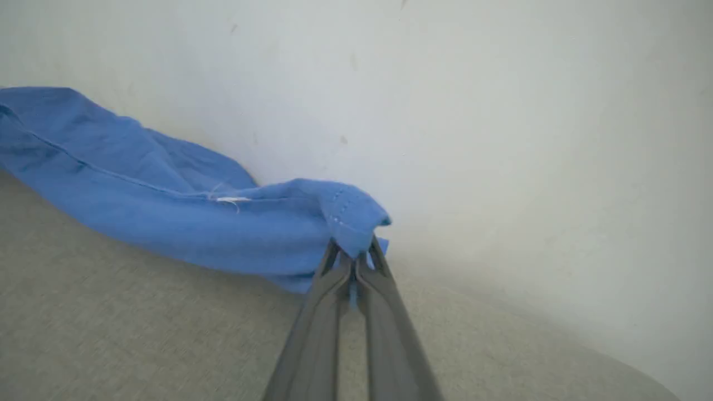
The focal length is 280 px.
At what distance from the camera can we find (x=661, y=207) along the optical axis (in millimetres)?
246

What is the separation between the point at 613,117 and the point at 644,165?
0.187 ft

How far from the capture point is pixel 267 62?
0.297m

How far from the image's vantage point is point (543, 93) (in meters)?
0.231

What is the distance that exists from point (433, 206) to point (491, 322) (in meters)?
0.135

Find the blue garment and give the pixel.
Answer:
(167,206)

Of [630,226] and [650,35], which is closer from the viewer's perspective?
[650,35]

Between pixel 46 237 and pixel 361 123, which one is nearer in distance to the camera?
pixel 46 237

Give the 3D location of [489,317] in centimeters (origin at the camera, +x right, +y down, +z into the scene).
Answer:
(12.6, 11.0, 25.4)

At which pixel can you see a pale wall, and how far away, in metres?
(502, 111), 0.249 metres

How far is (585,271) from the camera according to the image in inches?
12.23

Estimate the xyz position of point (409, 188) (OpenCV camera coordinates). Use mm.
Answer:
(65, -13, 328)

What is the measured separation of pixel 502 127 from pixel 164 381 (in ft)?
1.042

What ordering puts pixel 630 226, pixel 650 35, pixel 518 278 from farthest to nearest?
pixel 518 278 > pixel 630 226 > pixel 650 35

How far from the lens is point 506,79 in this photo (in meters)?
0.234

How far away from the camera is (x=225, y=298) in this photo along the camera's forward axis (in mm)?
200

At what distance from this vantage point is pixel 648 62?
0.194 m

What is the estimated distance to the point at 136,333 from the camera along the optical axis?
0.166 meters

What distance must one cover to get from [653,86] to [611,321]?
0.294m
